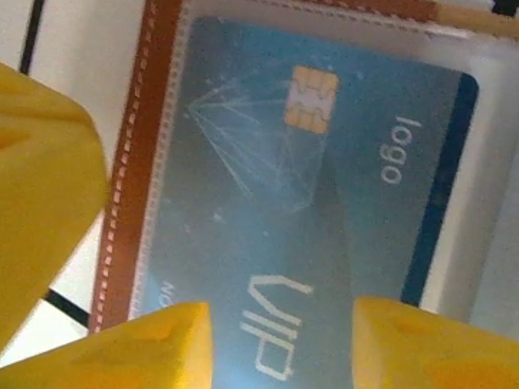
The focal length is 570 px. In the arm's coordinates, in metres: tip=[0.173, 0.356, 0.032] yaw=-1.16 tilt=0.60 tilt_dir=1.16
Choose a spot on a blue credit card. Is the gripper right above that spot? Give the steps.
Blue credit card: pixel (314, 151)
Spot straight below the gripper: (305, 307)
Offset right in the image ≈ 0.003 m
Offset up in the image ≈ 0.028 m
Image right, in the arm's axes = (cos(yaw), sin(yaw)) = (cos(-1.16), sin(-1.16)) = (0.399, -0.917)
Image up, in the arm's axes = (-sin(yaw), cos(yaw)) = (0.917, 0.399)
Move = offset right × image right + offset up × image up = 0.003 × (0.399, -0.917) + 0.028 × (0.917, 0.399) = (0.027, 0.008) m
New position = tip + move = (0.173, 0.356) + (0.027, 0.008) = (0.200, 0.364) m
Distance to move = √(0.027² + 0.008²) = 0.028 m
Lined up (within 0.02 m)? 0.028 ≥ 0.02, so no
